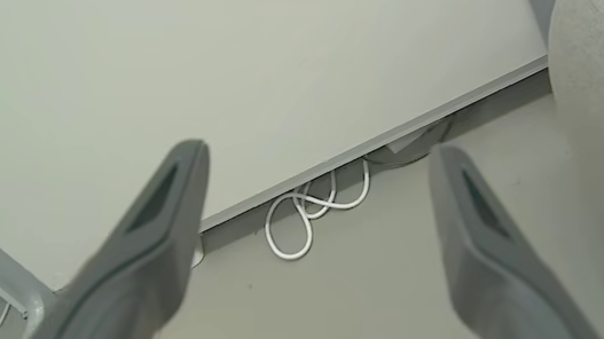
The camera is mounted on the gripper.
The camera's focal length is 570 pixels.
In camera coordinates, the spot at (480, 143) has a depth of 846 mm.
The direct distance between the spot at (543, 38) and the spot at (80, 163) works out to 708 mm.
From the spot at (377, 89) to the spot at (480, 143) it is 184 mm.
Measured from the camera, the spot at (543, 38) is 768 mm away.
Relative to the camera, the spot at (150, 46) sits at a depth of 756 mm.
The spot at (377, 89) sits 808 mm from the camera.
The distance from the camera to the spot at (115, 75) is 781 mm.
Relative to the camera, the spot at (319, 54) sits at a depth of 770 mm.
